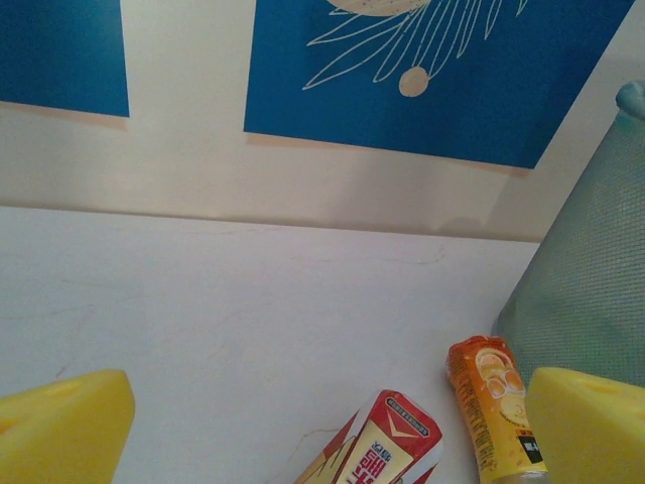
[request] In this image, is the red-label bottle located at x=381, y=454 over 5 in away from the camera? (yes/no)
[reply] Yes.
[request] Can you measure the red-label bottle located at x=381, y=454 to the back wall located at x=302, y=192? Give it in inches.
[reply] Around 13.6 in.
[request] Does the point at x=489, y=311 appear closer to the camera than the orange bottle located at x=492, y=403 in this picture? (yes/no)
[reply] No.
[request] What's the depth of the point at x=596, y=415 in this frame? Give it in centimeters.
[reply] Around 7.1 cm.
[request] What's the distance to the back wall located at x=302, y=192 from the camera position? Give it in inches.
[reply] Around 20.9 in.
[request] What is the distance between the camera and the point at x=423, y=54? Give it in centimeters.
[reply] Around 44.4 cm.
